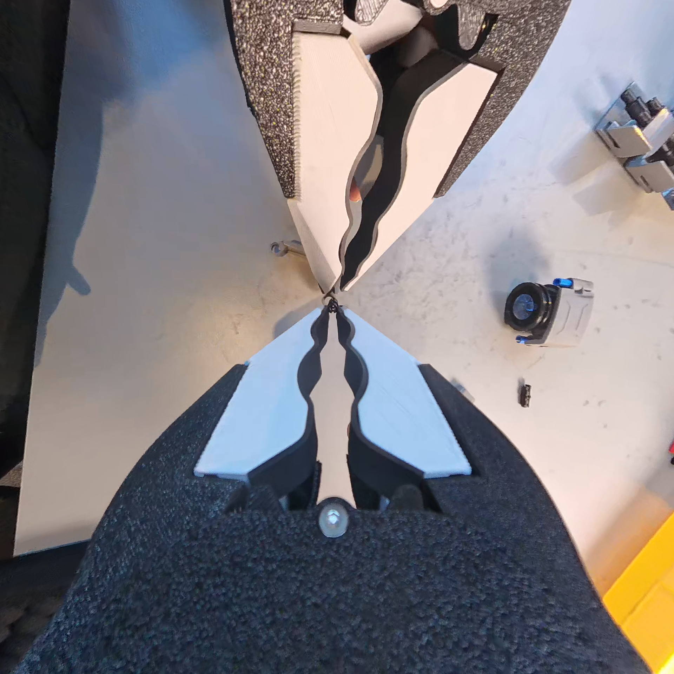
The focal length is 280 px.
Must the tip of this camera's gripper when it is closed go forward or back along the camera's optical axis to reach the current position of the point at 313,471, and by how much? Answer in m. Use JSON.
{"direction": "forward", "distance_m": 0.035}

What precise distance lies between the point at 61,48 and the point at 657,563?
50.3 cm

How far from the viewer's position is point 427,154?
101mm

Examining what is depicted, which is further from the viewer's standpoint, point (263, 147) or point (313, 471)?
point (313, 471)

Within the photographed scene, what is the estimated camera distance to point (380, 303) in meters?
0.180

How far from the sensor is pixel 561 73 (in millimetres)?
172

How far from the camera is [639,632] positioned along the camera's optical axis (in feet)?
0.655

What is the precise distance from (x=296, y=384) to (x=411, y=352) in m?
0.118

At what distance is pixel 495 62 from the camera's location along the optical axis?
3.30 inches

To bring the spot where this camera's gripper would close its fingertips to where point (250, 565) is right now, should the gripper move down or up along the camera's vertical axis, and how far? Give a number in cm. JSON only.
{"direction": "down", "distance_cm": 5.1}

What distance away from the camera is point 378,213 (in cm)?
11.7

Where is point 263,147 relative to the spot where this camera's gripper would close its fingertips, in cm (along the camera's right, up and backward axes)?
(-4.1, 9.1, -0.6)

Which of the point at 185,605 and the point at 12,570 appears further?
the point at 12,570

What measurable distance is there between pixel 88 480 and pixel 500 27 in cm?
27.8

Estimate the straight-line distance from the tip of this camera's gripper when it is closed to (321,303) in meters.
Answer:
0.025

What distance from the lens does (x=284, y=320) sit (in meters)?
0.174

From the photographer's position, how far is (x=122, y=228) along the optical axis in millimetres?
155

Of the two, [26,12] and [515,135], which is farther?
[515,135]

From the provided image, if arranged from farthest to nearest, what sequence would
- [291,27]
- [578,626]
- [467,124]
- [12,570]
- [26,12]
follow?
1. [12,570]
2. [26,12]
3. [467,124]
4. [291,27]
5. [578,626]

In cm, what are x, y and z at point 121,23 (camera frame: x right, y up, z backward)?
(-10.8, 15.7, -14.2)

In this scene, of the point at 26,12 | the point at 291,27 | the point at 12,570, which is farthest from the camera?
the point at 12,570

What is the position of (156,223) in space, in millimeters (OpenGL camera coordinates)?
(-101, 63, -157)

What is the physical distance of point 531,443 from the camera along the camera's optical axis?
0.209 metres

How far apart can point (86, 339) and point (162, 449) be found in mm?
140

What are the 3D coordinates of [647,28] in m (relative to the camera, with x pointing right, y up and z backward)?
(0.192, 0.191, -0.175)

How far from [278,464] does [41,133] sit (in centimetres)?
19.4

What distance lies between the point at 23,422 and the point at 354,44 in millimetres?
262
